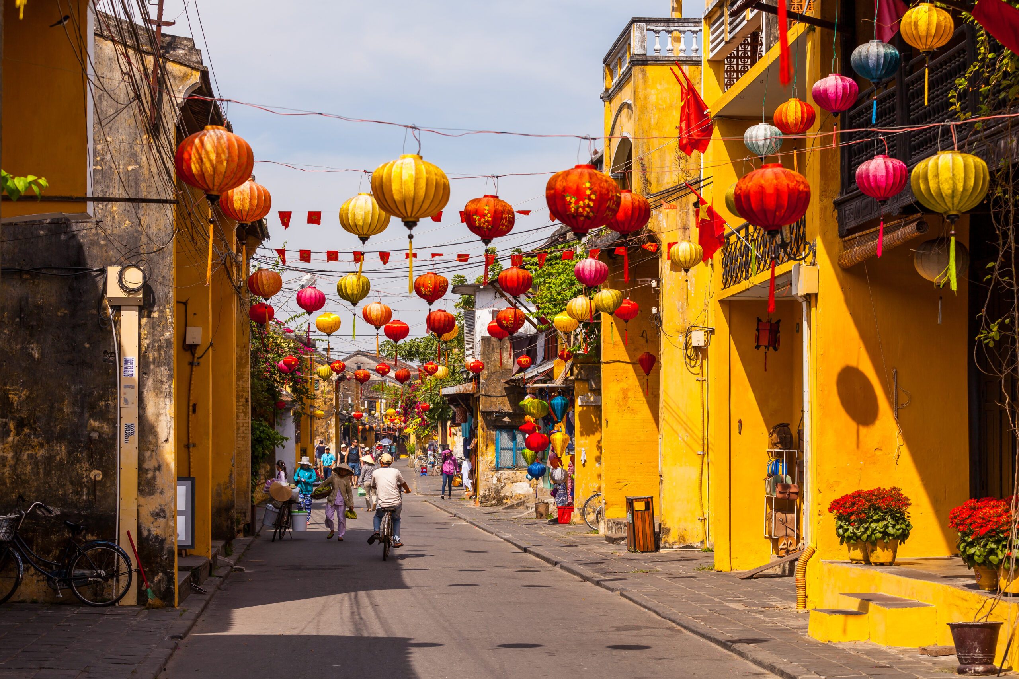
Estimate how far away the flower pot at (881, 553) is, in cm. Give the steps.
Opposite edges: (867, 544), (898, 544)
Physical size ≈ 35.0 cm
Size in pixels = 898 − 867 = 31 px
Focal length ≈ 1040 px
Distance = focal length × physical size ÷ size in pixels = 1040 × 35.0 ÷ 31 = 1174.2 cm
